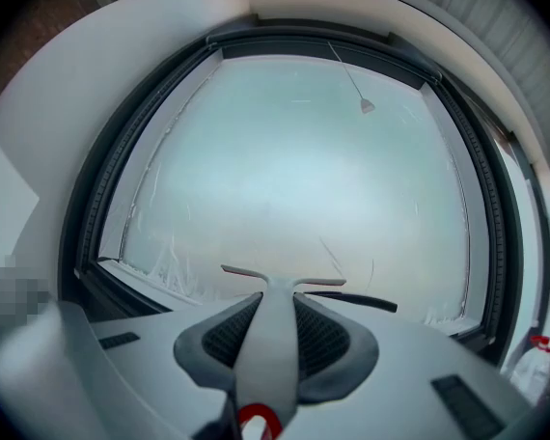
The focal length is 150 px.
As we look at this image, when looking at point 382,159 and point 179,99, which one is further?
point 179,99

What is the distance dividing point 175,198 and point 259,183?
15.9 cm

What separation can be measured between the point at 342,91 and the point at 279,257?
428 millimetres

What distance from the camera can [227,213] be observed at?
0.220m

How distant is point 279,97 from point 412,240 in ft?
1.319

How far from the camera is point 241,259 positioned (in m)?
0.200

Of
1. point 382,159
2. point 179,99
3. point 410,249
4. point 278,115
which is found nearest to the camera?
point 410,249

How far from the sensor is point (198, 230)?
218mm

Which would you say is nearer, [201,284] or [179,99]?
[201,284]

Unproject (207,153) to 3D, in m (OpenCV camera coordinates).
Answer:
(-0.130, -0.128, 0.256)

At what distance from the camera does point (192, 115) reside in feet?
0.981

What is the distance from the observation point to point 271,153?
24.2cm

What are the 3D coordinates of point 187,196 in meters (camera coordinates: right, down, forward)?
(-0.155, -0.042, 0.236)

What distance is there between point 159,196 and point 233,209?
0.547 ft

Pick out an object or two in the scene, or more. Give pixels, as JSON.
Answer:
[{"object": "handle", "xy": [266, 344]}, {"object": "blade", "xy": [283, 278]}]

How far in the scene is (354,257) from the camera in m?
0.188

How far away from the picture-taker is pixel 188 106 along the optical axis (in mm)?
314

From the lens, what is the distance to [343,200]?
210 mm
